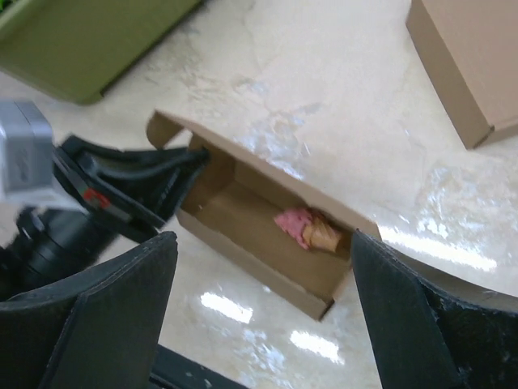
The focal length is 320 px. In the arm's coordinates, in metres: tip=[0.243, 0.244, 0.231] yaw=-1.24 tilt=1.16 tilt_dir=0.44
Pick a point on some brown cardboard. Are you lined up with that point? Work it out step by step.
Brown cardboard: at (235, 200)
Spot straight below the gripper: (313, 265)
Gap right in the image ≈ -0.091 m
Gap up in the image ≈ 0.079 m
Image right, in the arm's axes = (cos(yaw), sin(yaw)) = (cos(-1.24), sin(-1.24)) = (0.325, -0.946)
Image up, in the arm's axes = (-sin(yaw), cos(yaw)) = (0.946, 0.325)
Move = gap right * image right + gap up * image up = -0.091 * (0.325, -0.946) + 0.079 * (0.946, 0.325) = (0.045, 0.112) m
Goal = tip + move = (0.243, 0.244) + (0.045, 0.112) = (0.288, 0.356) m
Distance to move = sqrt(0.045^2 + 0.112^2) = 0.121 m
Lined up (within 0.02 m)? 0.121 >= 0.02, so no
